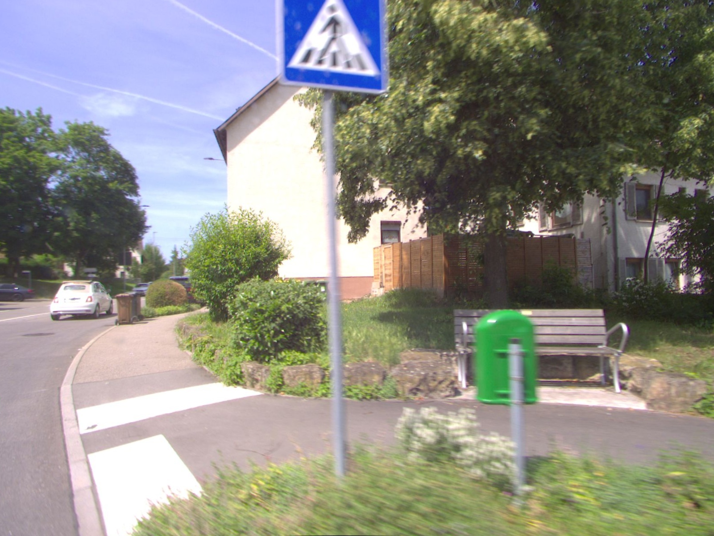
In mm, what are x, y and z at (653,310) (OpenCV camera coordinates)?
(7636, 1053, 11642)

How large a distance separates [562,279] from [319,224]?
32.3ft

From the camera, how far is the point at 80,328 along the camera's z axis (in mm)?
13178

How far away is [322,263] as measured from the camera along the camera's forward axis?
18937mm

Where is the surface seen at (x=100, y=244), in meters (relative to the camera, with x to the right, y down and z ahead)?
(-28.32, -2.51, 47.25)

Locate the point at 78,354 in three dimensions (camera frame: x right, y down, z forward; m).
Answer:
(-5.21, 1.56, 7.97)

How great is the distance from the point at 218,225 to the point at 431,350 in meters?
6.49

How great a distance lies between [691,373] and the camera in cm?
558

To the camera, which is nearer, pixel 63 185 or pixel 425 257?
pixel 425 257

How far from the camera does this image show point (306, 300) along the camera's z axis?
20.6 feet

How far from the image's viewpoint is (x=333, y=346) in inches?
240

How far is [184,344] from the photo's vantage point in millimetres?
9240

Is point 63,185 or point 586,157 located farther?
point 63,185

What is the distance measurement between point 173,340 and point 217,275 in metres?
1.81

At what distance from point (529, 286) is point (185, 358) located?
10716 mm

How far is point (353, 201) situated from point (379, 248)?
1029 centimetres

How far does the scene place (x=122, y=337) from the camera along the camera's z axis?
10.5 meters

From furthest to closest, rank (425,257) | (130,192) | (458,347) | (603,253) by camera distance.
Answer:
1. (130,192)
2. (603,253)
3. (425,257)
4. (458,347)

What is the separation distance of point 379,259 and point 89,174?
1425 inches

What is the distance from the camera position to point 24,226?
39.6 meters

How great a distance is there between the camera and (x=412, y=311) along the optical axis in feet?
37.3

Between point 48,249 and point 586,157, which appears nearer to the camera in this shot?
point 586,157

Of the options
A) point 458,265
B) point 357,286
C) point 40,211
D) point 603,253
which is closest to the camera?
point 458,265
